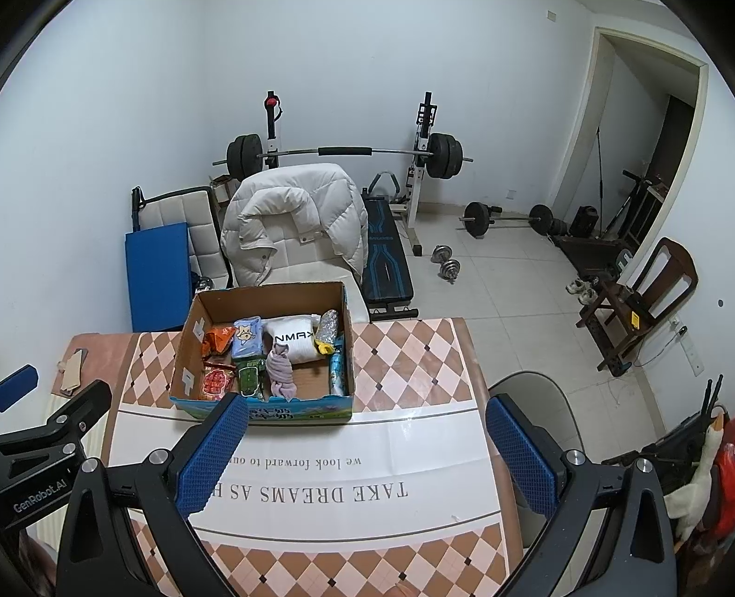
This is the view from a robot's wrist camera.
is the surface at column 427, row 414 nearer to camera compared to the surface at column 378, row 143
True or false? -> True.
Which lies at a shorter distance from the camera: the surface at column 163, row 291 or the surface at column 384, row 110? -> surface at column 163, row 291
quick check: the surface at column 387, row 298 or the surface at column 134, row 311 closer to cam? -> surface at column 134, row 311
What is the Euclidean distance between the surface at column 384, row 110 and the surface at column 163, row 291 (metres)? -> 1.612
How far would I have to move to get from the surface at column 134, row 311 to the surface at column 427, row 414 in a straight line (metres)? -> 1.054
